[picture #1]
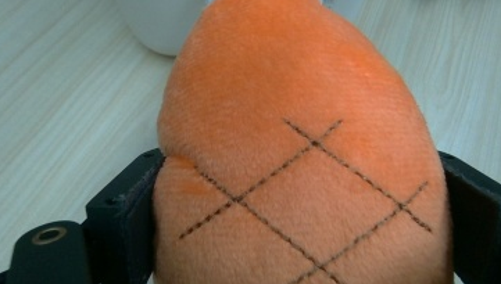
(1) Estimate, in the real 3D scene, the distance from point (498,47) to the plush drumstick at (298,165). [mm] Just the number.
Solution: 288
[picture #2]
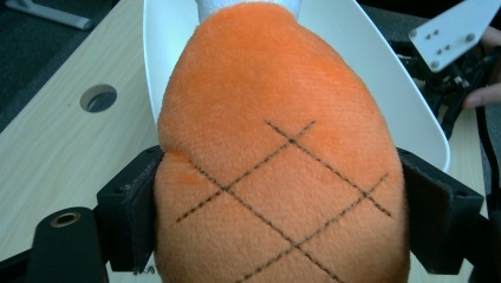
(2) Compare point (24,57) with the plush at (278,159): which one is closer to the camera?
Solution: plush at (278,159)
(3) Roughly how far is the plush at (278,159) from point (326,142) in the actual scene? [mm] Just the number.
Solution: 13
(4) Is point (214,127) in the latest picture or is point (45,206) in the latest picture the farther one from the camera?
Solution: point (45,206) in the latest picture
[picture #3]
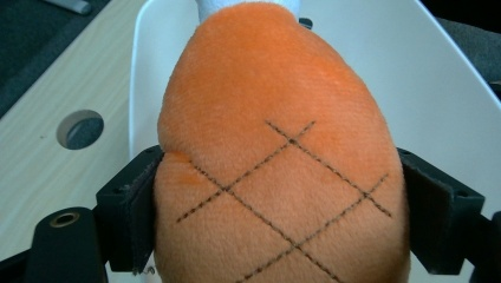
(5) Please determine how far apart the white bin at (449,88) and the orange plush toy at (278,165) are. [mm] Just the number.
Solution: 160
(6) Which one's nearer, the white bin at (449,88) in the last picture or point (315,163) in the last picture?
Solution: point (315,163) in the last picture
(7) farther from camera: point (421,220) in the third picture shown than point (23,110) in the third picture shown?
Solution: no
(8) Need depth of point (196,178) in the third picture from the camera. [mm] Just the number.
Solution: 66
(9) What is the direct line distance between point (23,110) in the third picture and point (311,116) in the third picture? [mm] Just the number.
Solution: 345
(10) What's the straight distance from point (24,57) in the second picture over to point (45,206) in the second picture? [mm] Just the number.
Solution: 1374
